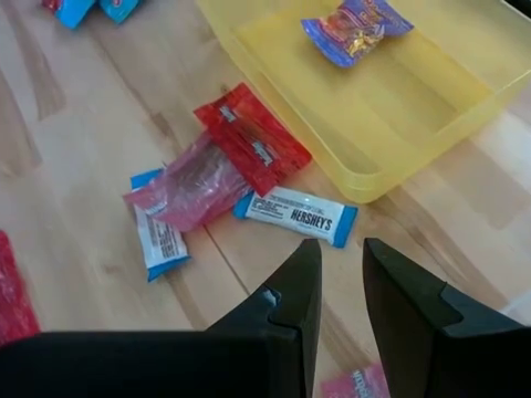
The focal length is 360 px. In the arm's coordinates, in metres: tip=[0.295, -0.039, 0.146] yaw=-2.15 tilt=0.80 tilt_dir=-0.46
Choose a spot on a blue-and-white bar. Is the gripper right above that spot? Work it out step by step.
Blue-and-white bar: pixel (294, 212)
Going straight down, the gripper lands at: (359, 319)
Offset right in the image ≈ -0.044 m
Offset up in the image ≈ 0.076 m
Image right, in the arm's axes = (cos(yaw), sin(yaw)) = (cos(-2.15), sin(-2.15)) = (-0.547, -0.837)
Image up, in the arm's axes = (-sin(yaw), cos(yaw)) = (0.837, -0.547)
Move = offset right × image right + offset up × image up = -0.044 × (-0.547, -0.837) + 0.076 × (0.837, -0.547) = (0.088, -0.005) m
Target = tip + move = (0.295, -0.039) + (0.088, -0.005) = (0.383, -0.044) m
Length of the move = √(0.088² + (-0.005)²) = 0.088 m
Lined up (within 0.02 m)? 0.088 ≥ 0.02, so no
